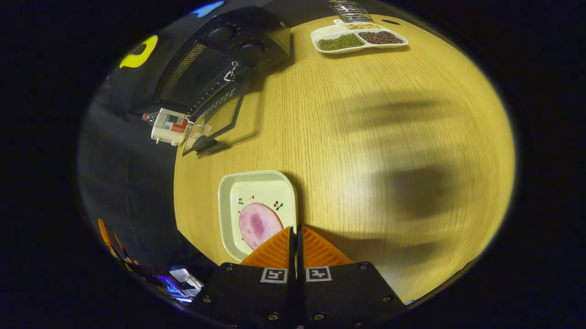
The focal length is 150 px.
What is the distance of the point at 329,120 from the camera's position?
154mm

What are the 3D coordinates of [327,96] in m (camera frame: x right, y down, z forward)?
(0.040, -0.100, 0.158)

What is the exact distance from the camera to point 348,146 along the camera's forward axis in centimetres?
13.9

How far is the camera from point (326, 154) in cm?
15.2

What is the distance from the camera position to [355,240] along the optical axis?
0.119m

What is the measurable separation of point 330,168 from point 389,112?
94mm

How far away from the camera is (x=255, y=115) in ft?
0.741

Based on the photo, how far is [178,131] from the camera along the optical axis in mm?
404

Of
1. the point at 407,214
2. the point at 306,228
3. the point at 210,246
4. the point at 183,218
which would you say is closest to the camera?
the point at 407,214

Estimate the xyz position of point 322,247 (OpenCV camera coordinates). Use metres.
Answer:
(0.022, 0.072, 0.100)

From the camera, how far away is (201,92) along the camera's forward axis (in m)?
0.317

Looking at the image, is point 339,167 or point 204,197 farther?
point 204,197

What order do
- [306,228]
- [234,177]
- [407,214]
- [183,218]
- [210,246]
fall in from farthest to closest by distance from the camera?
[183,218], [210,246], [234,177], [306,228], [407,214]

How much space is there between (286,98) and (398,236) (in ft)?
0.782

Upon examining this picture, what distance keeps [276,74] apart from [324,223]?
0.277 m

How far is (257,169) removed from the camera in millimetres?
204

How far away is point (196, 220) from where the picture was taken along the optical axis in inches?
12.53

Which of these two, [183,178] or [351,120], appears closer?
[351,120]

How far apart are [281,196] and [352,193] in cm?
8.1

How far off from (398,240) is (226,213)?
235mm

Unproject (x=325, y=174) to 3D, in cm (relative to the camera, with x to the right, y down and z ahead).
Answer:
(3.1, 0.8, 14.9)

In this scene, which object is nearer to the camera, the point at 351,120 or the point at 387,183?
the point at 387,183

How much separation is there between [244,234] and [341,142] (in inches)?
7.61
